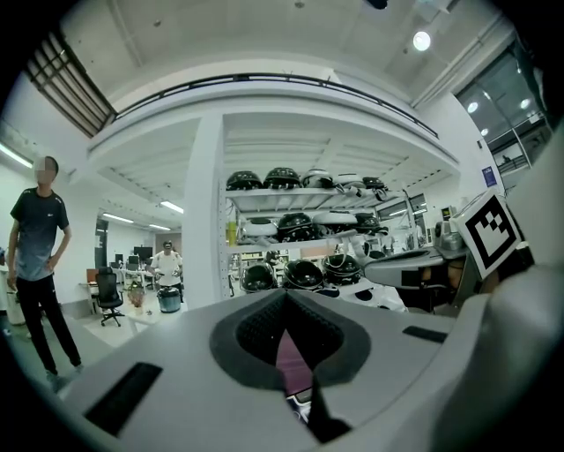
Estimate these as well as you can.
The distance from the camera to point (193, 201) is 31.6 in.
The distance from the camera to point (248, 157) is 79.3 in.
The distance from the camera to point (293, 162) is 89.6 in.
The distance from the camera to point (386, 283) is 5.4 in.
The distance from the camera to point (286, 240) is 39.5 in.
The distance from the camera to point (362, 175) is 110.0 in.
